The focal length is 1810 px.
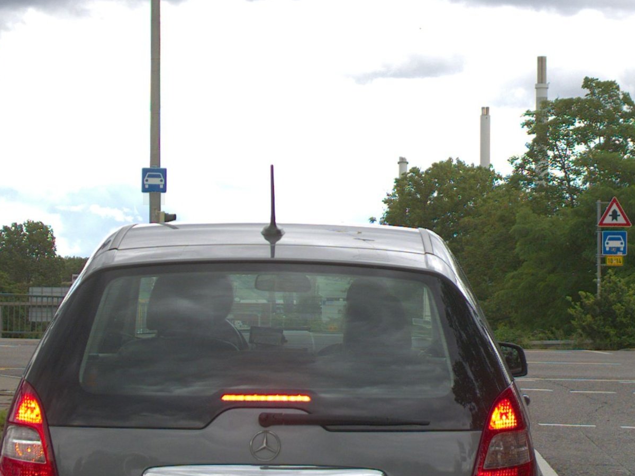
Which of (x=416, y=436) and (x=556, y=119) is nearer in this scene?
(x=416, y=436)

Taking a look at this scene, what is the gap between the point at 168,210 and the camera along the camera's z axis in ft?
152

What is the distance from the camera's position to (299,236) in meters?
5.90

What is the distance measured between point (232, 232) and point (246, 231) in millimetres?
72

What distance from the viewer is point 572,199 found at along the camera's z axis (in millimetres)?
73316

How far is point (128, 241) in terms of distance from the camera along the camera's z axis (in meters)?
5.71

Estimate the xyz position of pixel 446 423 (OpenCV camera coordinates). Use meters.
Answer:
(0.36, 0.52, 5.10)

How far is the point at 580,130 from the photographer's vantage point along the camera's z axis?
72.6 meters

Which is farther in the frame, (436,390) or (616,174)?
(616,174)

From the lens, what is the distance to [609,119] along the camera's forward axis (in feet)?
251

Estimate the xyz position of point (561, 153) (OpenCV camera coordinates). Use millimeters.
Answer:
(10098, -3478, 74940)

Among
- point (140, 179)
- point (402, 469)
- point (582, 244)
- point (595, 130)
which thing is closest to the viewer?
point (402, 469)

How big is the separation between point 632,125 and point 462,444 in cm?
6933

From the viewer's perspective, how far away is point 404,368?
505cm

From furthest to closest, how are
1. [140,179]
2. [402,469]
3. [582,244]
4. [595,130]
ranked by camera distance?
[595,130], [582,244], [140,179], [402,469]

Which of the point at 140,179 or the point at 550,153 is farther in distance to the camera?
the point at 550,153

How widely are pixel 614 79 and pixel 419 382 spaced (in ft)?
234

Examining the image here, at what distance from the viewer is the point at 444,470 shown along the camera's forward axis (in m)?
5.09

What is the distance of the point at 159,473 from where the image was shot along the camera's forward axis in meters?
5.07

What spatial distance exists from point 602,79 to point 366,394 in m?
71.4

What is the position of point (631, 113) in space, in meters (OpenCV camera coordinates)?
(12.71, -5.01, 73.17)

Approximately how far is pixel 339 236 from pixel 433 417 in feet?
2.90

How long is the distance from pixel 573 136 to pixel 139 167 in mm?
32145
